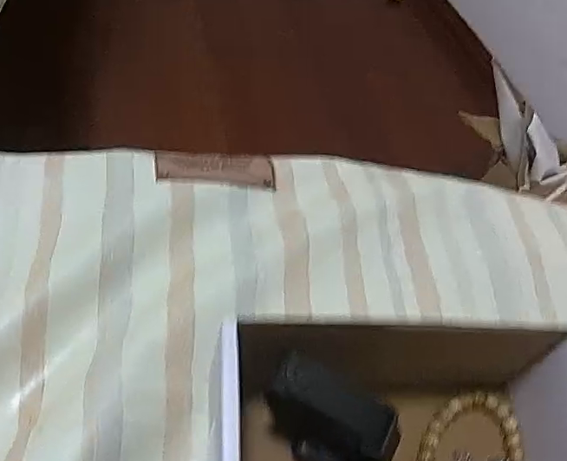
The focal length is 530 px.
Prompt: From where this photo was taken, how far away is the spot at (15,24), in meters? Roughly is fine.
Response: 1.16 meters.

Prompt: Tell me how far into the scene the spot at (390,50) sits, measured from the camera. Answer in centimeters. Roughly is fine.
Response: 134 centimeters.

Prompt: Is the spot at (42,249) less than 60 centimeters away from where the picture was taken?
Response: Yes.

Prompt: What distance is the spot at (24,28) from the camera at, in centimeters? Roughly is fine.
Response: 115 centimeters.

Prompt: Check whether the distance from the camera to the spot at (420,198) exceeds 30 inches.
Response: No.

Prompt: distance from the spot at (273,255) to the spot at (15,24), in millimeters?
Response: 1206 millimeters.

